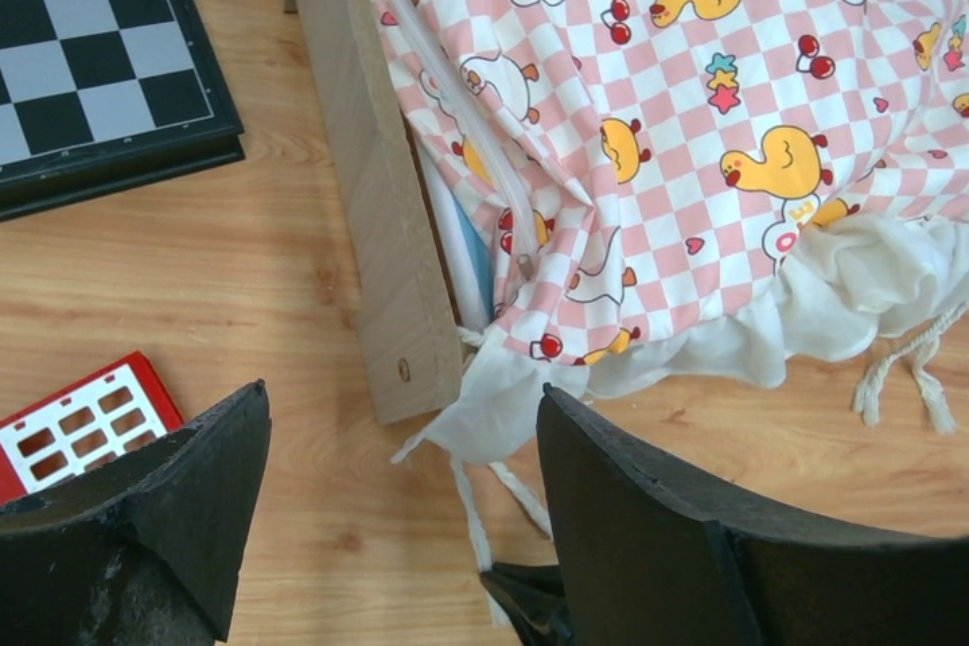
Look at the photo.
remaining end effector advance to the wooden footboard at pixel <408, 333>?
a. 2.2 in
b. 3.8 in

b

